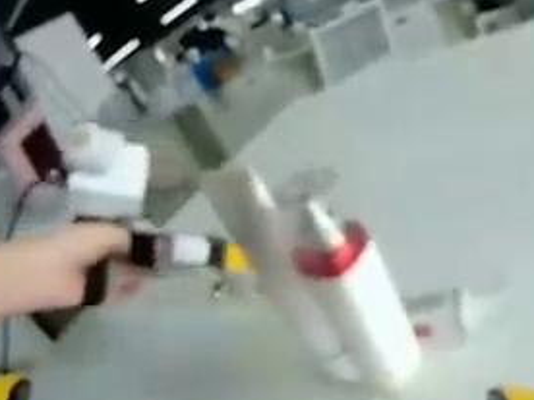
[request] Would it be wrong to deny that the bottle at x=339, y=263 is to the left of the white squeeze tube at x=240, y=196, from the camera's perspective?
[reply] No
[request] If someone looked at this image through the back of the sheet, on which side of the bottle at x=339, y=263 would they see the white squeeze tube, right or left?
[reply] Right
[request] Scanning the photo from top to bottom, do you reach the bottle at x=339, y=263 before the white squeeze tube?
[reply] No
